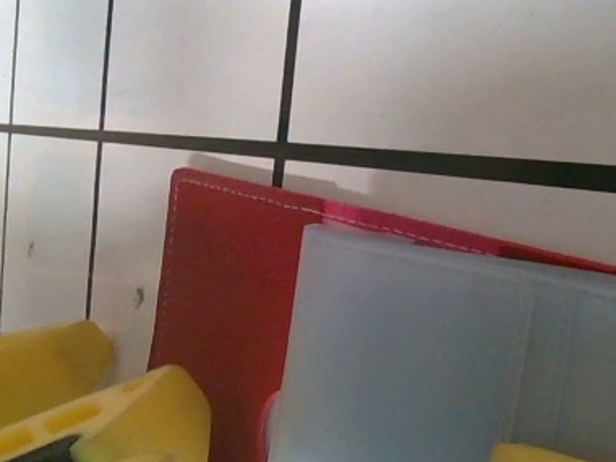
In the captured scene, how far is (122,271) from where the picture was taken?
0.210 m

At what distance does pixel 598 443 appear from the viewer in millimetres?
85

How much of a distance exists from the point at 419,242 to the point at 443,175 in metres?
0.013

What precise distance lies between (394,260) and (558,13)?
46mm

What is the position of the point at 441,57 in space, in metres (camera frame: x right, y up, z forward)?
(0.024, 0.031, 0.116)

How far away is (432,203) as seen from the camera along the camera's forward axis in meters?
0.117

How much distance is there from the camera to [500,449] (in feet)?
0.284

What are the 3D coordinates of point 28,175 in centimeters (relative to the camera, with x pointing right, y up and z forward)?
(-12.1, 2.4, 27.8)

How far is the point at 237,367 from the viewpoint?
15.4cm

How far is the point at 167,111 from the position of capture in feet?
0.620

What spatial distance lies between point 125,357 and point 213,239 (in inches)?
2.68

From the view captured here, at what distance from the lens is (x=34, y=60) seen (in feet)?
0.901

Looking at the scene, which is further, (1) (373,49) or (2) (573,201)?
(1) (373,49)

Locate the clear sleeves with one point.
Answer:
[399, 419]

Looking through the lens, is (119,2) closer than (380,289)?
No

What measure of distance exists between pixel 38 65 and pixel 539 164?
0.234m

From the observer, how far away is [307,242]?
11.9 centimetres

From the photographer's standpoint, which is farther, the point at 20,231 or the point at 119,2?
the point at 20,231
